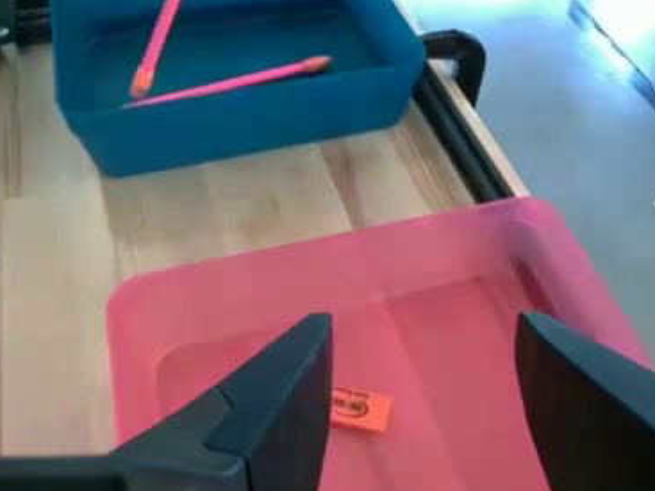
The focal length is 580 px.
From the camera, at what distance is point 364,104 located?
439 mm

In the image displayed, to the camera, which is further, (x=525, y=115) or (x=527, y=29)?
(x=527, y=29)

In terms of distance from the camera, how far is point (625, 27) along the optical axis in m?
2.198

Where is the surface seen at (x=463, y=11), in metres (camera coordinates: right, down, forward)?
(0.528, -0.907, 2.186)

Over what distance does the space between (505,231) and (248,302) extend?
16.8 centimetres

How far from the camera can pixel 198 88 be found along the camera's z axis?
481 mm

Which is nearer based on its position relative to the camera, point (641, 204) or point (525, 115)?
point (641, 204)

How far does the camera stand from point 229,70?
50.3 centimetres

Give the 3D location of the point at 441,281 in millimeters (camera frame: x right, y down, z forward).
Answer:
(77, 24, 383)

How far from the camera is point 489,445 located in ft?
1.055

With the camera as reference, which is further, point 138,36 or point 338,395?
point 138,36

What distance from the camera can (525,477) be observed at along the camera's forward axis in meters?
0.311

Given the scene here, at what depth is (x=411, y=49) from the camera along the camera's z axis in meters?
0.439

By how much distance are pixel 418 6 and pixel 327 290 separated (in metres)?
2.104

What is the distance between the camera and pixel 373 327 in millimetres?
365

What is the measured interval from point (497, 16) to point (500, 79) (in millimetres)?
397

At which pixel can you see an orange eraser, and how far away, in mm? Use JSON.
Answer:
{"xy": [352, 409], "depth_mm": 325}

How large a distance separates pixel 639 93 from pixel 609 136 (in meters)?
0.298
